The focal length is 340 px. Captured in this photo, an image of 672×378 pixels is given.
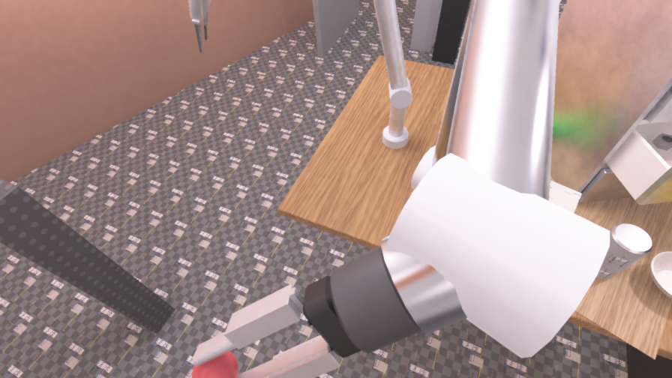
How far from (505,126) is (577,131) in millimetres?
662

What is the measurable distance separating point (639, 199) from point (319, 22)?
2.43 meters

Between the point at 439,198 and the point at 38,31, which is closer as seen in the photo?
the point at 439,198

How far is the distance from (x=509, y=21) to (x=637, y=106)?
49.6 centimetres

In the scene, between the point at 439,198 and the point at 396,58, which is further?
the point at 396,58

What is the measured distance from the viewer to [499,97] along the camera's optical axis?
0.915ft

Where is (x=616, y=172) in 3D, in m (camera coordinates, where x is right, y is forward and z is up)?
(0.580, 0.701, 0.035)

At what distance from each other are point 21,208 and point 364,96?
3.293 feet

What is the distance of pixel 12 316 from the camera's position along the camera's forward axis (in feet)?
5.29

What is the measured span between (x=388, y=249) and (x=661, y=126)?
89.3 centimetres

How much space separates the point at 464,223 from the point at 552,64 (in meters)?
0.19

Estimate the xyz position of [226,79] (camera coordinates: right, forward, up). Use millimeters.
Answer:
(-872, 2716, 878)

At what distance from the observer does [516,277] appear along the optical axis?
211 millimetres

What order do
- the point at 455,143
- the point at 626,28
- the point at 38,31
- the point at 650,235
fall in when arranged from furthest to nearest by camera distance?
the point at 38,31 > the point at 650,235 > the point at 626,28 > the point at 455,143

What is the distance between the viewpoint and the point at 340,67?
272.6 centimetres

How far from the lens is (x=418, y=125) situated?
102.8 cm

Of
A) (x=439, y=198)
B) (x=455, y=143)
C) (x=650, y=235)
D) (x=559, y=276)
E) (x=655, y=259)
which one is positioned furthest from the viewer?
(x=650, y=235)

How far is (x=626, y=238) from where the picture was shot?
632mm

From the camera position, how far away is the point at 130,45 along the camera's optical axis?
2.23 m

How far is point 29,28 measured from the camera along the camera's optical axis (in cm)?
183.6

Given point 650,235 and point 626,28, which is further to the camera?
point 650,235

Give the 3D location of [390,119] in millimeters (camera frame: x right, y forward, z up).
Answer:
(147, 920, 188)

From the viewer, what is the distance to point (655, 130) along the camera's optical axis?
771 millimetres
